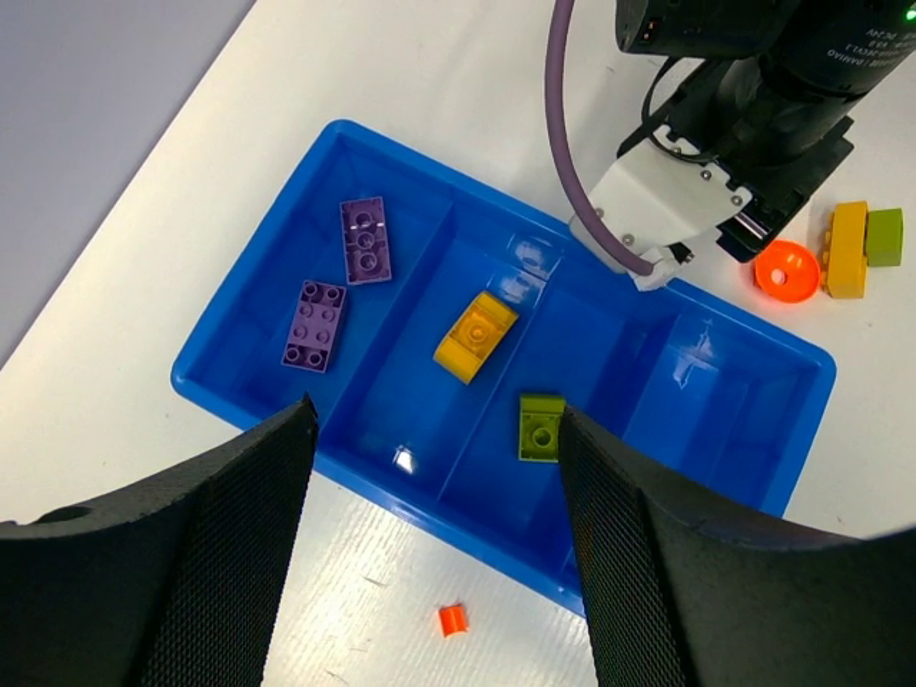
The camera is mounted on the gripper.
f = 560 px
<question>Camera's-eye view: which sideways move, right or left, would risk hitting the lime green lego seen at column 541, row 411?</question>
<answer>right</answer>
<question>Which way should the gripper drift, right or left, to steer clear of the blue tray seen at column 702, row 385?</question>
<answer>left</answer>
